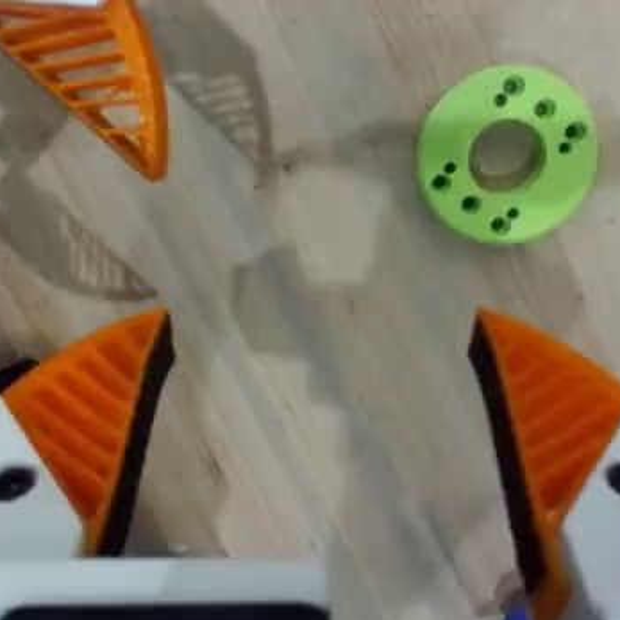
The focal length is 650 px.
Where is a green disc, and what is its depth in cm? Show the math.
Location: (513, 97)
Opposite edges: (418, 154), (597, 154)
Span in the image = 597 - 418 = 179 px
Real span ≈ 8.8 cm
Depth = focal length × real span / span in the image = 650 × 8.8 / 179 = 32.0 cm
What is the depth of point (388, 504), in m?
0.410
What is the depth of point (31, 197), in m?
0.387
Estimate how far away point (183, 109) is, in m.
0.363
